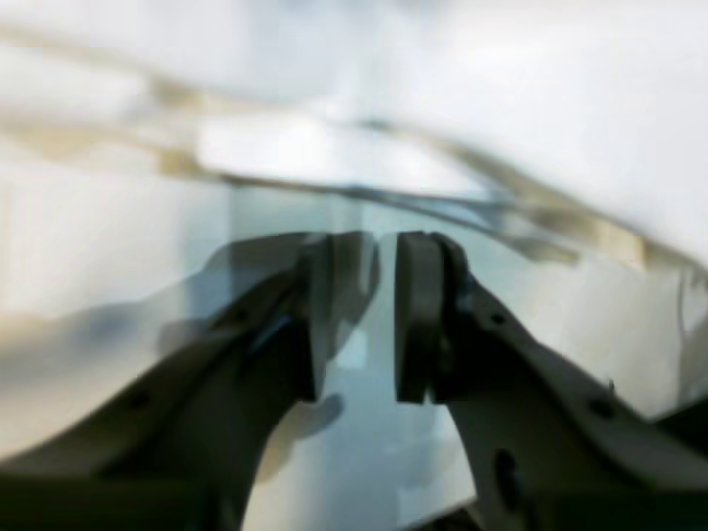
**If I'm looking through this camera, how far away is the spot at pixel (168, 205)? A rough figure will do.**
I'd say 119mm.

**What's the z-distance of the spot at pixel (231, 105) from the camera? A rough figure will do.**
Somewhere near 117mm.

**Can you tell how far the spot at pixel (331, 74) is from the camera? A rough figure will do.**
It's 123mm away.

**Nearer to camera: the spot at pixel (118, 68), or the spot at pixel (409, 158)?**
The spot at pixel (118, 68), I think.

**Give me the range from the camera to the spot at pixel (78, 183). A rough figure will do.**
Depth: 111mm.

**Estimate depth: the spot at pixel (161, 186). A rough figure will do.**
Depth: 117mm.

